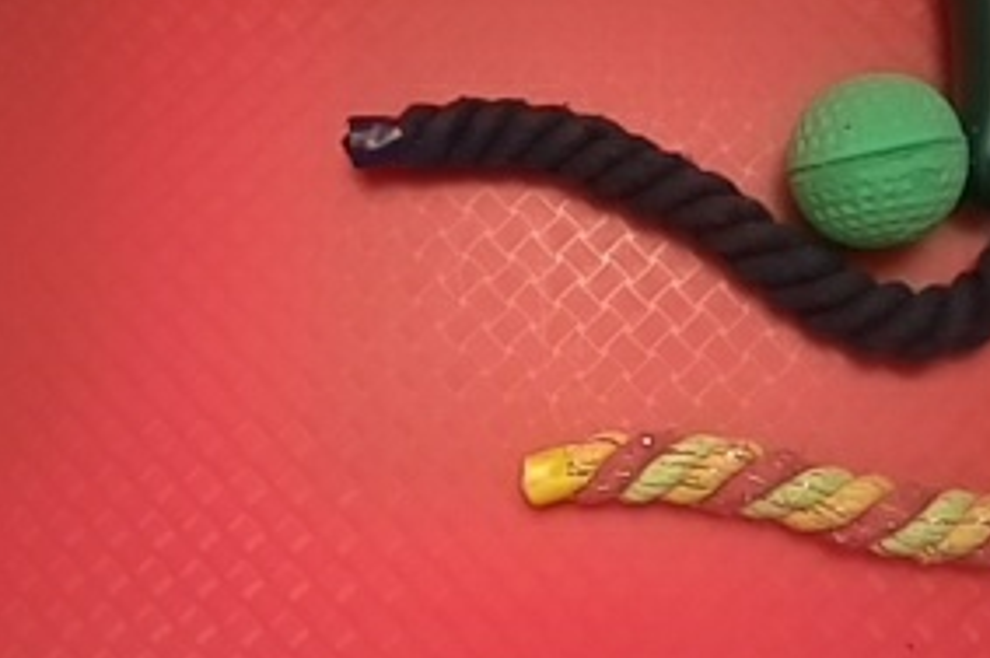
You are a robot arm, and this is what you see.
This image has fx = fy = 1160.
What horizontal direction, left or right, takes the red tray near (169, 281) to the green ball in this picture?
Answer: right
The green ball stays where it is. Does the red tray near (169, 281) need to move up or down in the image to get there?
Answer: up
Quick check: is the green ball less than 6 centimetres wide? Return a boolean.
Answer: true
